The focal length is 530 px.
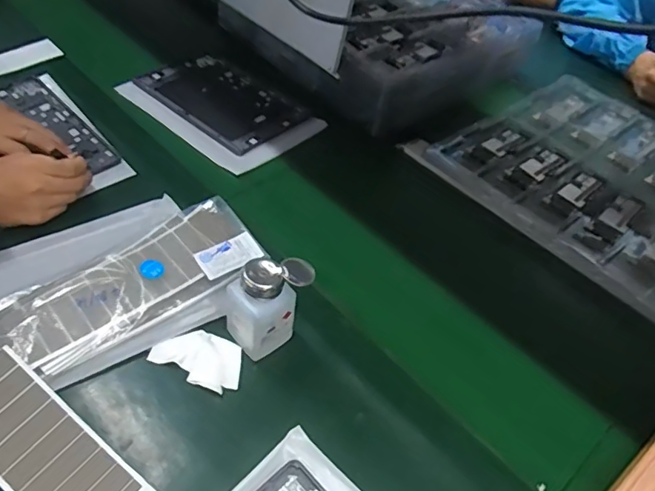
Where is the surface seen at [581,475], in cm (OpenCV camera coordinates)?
(24.1, 22.0, 50.9)

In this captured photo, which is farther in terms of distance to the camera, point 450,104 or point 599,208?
point 450,104

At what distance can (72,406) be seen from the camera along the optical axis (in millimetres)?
478

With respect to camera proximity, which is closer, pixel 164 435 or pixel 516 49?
pixel 164 435

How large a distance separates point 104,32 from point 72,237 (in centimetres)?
89.7

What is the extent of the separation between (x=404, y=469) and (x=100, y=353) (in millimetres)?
312

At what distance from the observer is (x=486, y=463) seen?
499 millimetres

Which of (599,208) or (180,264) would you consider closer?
(180,264)

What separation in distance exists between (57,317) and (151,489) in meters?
0.188

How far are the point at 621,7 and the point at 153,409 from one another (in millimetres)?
1207

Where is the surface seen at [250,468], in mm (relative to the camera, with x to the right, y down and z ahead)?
(-69, 199, 459)

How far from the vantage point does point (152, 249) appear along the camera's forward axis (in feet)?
1.922

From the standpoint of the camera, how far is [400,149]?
0.815 meters

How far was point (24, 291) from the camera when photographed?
0.540m

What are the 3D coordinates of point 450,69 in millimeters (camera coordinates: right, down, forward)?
(193, -277, 862)

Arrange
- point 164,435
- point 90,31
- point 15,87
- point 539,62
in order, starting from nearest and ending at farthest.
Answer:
point 164,435, point 15,87, point 539,62, point 90,31

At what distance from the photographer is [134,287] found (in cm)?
54.0

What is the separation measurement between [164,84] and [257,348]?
0.533 meters

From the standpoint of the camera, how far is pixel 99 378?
19.82 inches

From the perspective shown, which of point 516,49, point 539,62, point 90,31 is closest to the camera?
point 516,49

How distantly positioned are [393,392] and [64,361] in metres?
0.324

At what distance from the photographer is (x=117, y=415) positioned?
0.480m

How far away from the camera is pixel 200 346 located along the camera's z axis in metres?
0.530
